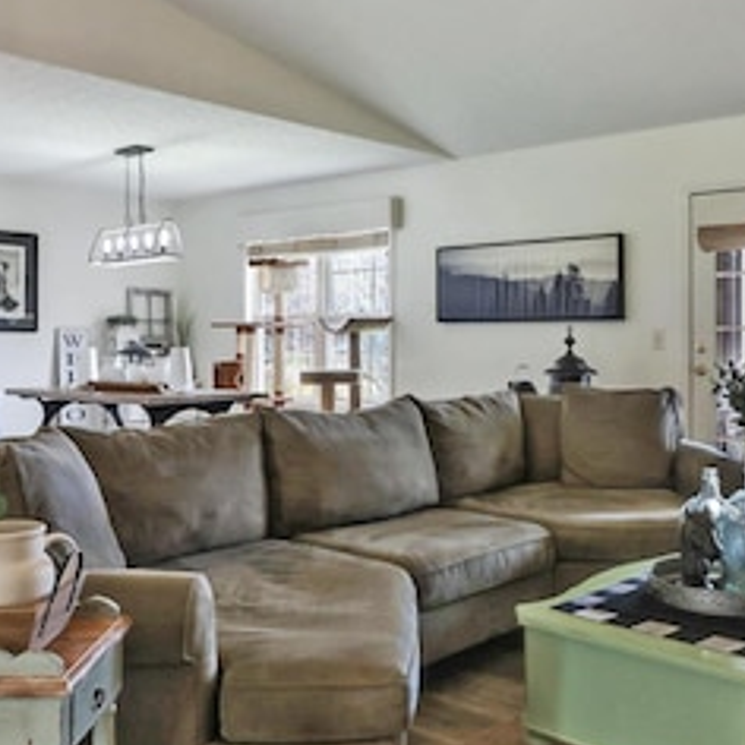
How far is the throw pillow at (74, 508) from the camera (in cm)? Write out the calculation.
Edge pixels: (41, 432), (92, 570)
True size ≈ 35.8 cm
Apparent size = sqrt((92 - 41)^2 + (570 - 432)^2) = 147 px
Focal length ≈ 910 px
Depth = focal length * true size / apparent size = 910 * 35.8 / 147 = 221.6 cm
